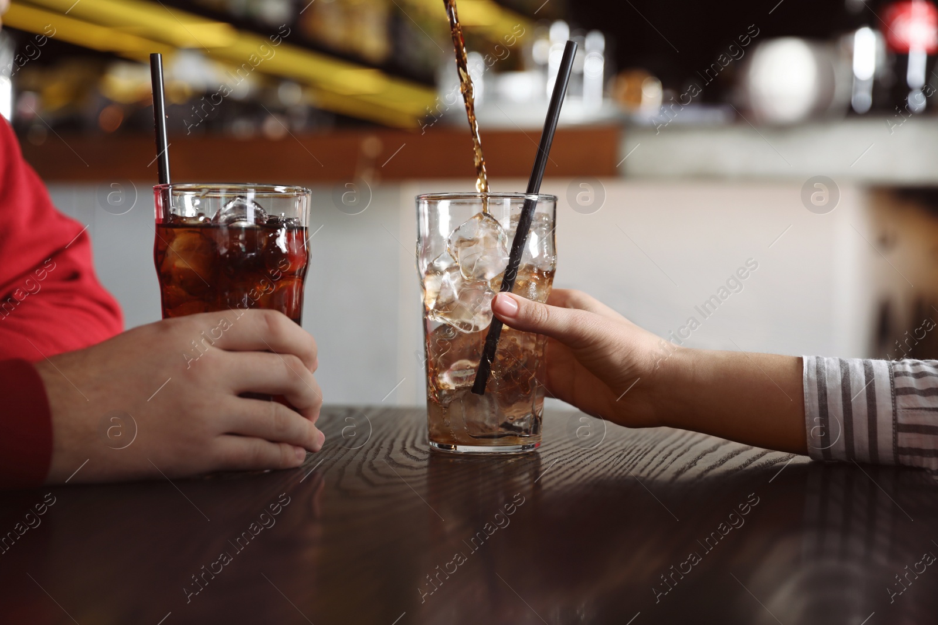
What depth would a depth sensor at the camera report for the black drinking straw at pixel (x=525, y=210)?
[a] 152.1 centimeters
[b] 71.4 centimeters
[b]

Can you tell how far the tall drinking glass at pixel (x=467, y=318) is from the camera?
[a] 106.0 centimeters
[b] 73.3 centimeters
[b]

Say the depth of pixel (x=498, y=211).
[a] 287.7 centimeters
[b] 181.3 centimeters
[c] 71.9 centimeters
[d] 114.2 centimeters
[c]

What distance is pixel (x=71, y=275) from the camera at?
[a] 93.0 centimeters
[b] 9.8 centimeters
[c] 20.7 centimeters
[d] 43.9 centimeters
[a]

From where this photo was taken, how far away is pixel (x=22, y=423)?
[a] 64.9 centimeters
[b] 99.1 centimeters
[a]

